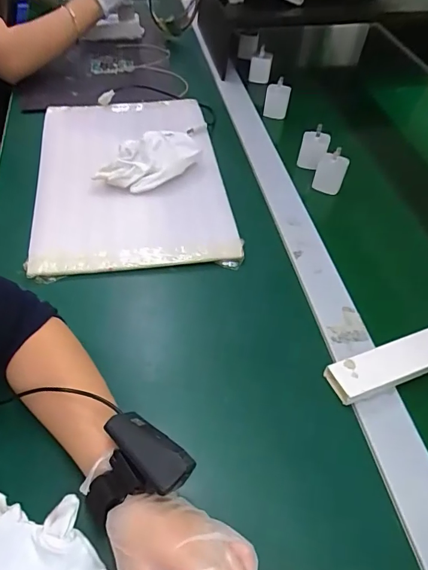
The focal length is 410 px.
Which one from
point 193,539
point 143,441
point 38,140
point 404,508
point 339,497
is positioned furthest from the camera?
point 38,140

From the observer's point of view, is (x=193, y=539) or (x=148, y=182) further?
(x=148, y=182)

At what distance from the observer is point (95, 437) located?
32.4 centimetres

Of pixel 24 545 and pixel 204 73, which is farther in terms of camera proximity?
pixel 204 73

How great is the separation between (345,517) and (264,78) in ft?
2.707

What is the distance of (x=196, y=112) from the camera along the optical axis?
0.768 metres

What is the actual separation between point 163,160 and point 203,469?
427 millimetres

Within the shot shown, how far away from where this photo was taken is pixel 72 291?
507mm

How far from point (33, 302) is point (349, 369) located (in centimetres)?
32.4

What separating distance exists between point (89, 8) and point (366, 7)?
53.2 centimetres

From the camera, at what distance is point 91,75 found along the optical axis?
84.8cm

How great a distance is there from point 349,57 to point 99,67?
693mm

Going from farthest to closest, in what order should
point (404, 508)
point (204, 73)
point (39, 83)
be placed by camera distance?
1. point (204, 73)
2. point (39, 83)
3. point (404, 508)

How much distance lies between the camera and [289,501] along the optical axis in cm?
44.0

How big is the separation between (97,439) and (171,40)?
3.049ft

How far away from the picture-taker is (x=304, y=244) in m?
0.572

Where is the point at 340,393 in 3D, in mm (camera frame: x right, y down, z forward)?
(123, 109, 413)

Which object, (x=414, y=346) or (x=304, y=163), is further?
(x=304, y=163)

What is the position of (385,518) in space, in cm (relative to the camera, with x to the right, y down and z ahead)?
(16.7, 23.1, 40.2)

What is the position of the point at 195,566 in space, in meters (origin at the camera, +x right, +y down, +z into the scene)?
(-0.012, 0.179, 0.245)

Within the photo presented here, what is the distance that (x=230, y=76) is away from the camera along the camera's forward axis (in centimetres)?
86.9

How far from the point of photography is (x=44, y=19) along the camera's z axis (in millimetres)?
797

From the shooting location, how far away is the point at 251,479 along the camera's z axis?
0.468 m
